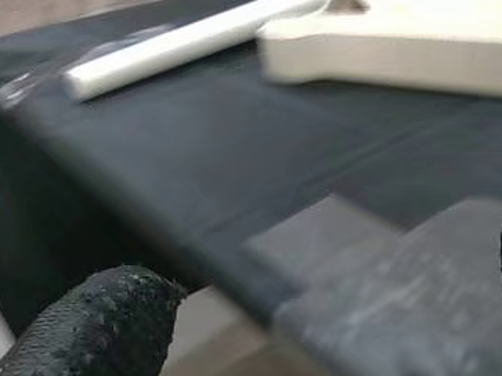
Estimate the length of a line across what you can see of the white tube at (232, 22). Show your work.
Actual size ≈ 3.0 cm
Edges: (228, 11), (240, 43)
Size in the image = √((240 − 228)² + (43 − 11)²) = 34 px
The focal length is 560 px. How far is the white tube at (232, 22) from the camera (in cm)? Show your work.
Distance = focal length × actual size ÷ size in the image = 560 × 3.0 ÷ 34 = 49.4 cm
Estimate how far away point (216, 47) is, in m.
0.50
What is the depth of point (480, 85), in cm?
37.7
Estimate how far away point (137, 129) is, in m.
0.39
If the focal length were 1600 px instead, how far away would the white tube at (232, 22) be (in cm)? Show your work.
Distance = focal length × actual size ÷ size in the image = 1600 × 3.0 ÷ 34 = 141.2 cm
